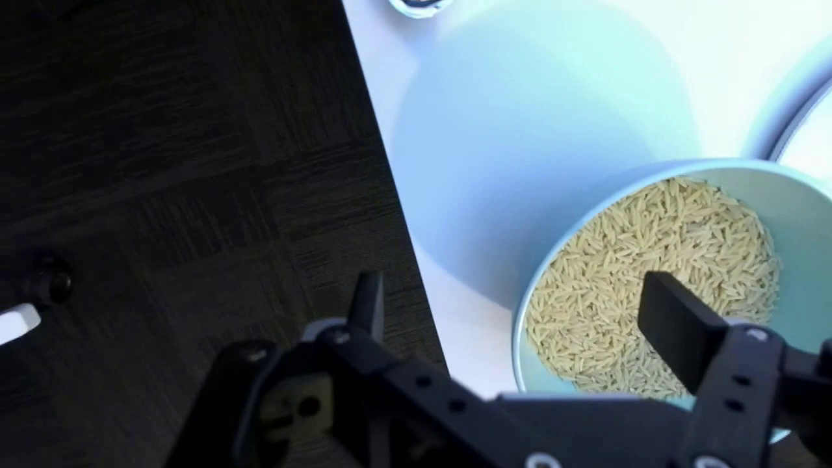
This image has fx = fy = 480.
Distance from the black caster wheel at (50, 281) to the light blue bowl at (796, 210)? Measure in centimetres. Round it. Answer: 107cm
